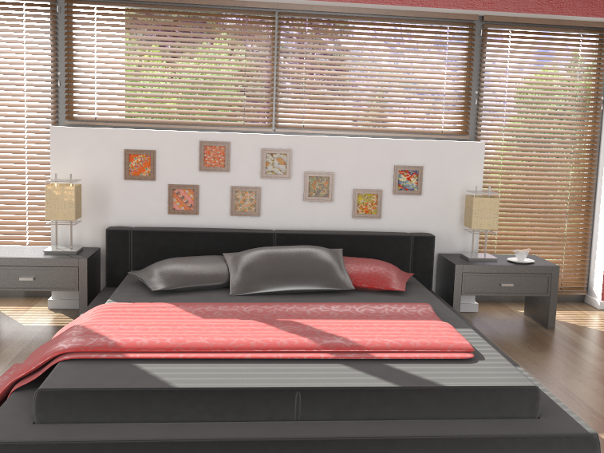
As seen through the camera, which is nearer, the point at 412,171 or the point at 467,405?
the point at 467,405

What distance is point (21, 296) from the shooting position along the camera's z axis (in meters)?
5.04

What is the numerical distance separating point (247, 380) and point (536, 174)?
3347 millimetres

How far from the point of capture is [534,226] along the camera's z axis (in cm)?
524

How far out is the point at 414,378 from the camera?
8.90ft

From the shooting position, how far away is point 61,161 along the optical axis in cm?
464

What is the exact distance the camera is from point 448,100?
5129 millimetres

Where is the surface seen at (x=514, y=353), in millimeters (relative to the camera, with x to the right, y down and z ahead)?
(1228, 736, 4064)

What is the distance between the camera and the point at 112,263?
4.57 meters

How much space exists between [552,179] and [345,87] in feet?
5.55

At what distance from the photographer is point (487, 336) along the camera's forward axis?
4406 mm

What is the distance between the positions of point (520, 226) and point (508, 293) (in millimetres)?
929

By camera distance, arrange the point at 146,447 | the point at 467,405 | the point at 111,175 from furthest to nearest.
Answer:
1. the point at 111,175
2. the point at 467,405
3. the point at 146,447

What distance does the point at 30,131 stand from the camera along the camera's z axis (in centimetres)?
487

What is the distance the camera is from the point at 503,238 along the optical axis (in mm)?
5241

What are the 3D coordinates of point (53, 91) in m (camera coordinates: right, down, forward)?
(-1.68, -0.92, 4.84)

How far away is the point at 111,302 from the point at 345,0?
2520mm

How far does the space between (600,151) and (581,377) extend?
2196mm

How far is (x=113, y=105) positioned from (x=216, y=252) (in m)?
1.26

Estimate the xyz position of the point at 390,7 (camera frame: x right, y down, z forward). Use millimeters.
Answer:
(612, -1514, 4854)

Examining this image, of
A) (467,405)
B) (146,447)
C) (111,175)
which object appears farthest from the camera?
(111,175)

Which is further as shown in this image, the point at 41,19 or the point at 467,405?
the point at 41,19

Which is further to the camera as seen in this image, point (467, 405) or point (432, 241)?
point (432, 241)
